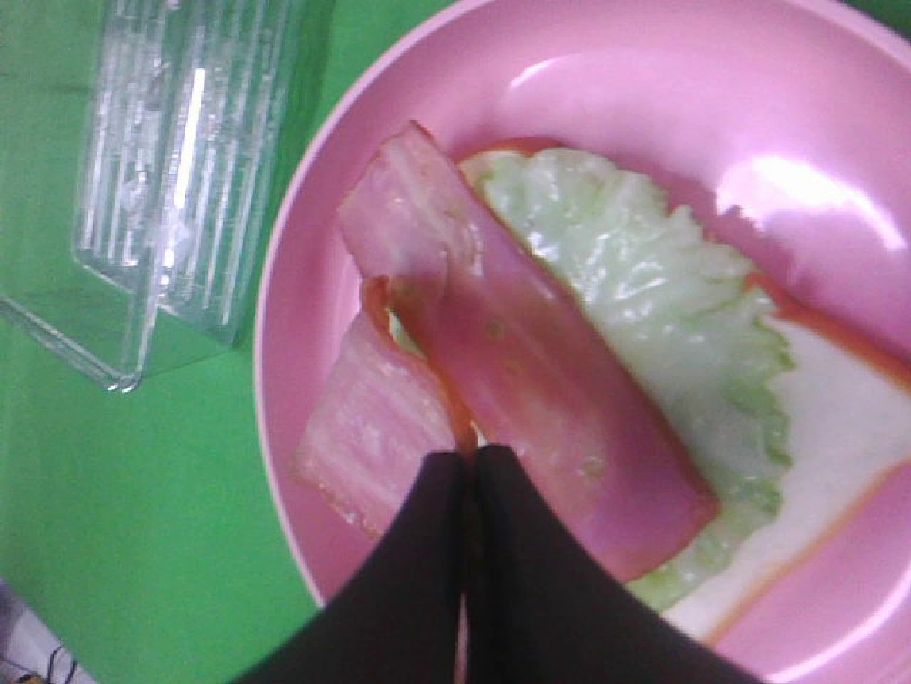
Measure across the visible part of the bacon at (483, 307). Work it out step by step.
True size ≈ 12.5 cm
Endpoints: (372, 162), (672, 554)
Apparent size = sqrt((672 - 372)^2 + (554 - 162)^2) = 494 px
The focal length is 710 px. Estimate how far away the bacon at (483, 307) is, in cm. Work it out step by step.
Distance from the camera = focal length * true size / apparent size = 710 * 12.5 / 494 = 18.0 cm
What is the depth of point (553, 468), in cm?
17.3
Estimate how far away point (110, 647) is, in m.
0.354
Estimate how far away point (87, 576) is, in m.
0.360
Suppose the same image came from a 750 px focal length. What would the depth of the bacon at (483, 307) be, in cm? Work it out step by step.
Distance from the camera = focal length * true size / apparent size = 750 * 12.5 / 494 = 19.0 cm
